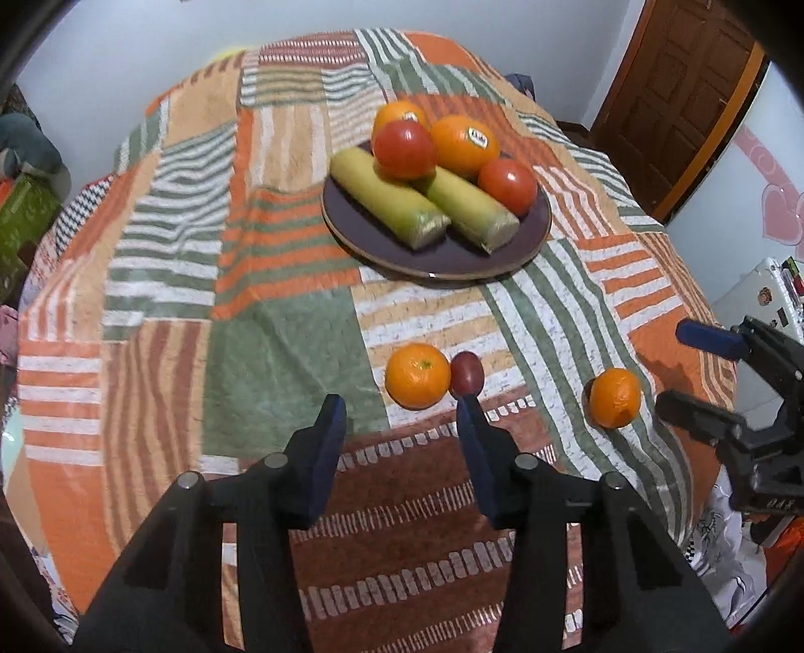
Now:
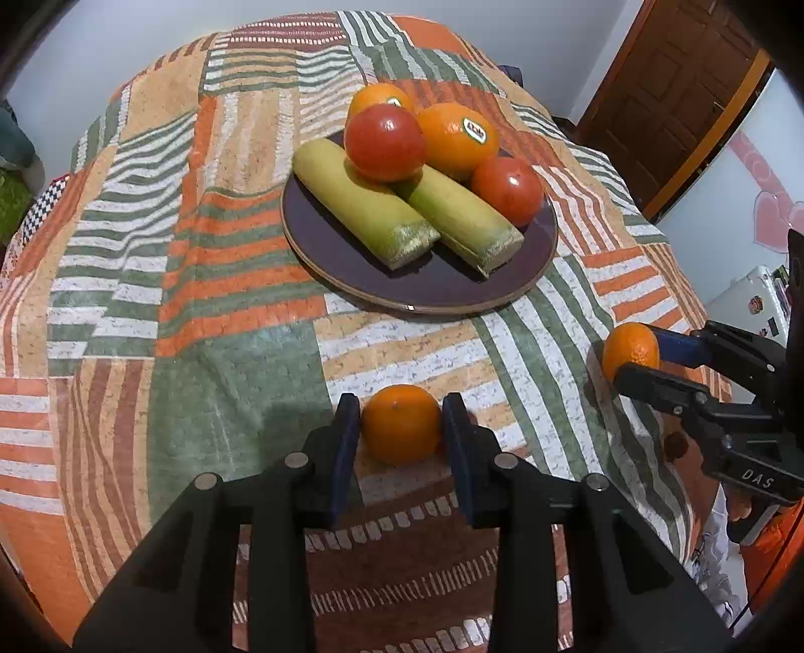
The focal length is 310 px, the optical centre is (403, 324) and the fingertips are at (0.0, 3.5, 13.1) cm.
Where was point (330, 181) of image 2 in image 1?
[361, 181]
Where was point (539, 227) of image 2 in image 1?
[535, 215]
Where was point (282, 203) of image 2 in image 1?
[322, 198]
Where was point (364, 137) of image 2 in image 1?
[388, 146]
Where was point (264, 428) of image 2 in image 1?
[309, 368]
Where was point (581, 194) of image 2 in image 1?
[577, 189]
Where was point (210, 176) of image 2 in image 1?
[257, 177]
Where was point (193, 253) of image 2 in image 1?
[249, 236]
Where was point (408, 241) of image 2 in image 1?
[425, 224]
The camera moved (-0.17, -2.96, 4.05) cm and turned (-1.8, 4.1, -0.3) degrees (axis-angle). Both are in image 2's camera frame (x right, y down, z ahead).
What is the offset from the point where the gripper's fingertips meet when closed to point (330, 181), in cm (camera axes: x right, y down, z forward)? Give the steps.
Same point in image 1: (361, 181)
Lens distortion: too large to triangulate
Depth: about 16.8 cm
Right of the camera: about -4.3 cm
Down from the camera: about -8.5 cm
Offset = (right, down, depth) - fingertips = (-4.3, -8.5, 16.8) - (0.0, 3.5, 13.1) = (-4.3, -12.0, 3.7) cm
Would closing now pinch that exact spot? no
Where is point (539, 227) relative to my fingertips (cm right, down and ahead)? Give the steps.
Same point in image 1: (535, 215)
Lens distortion: too large to triangulate
Depth: about 19.8 cm
Right of the camera: about 9.7 cm
Down from the camera: about -6.9 cm
Offset = (right, down, depth) - fingertips = (9.7, -6.9, 19.8) - (0.0, 3.5, 13.1) = (9.7, -10.4, 6.7) cm
Would closing now pinch that exact spot? no
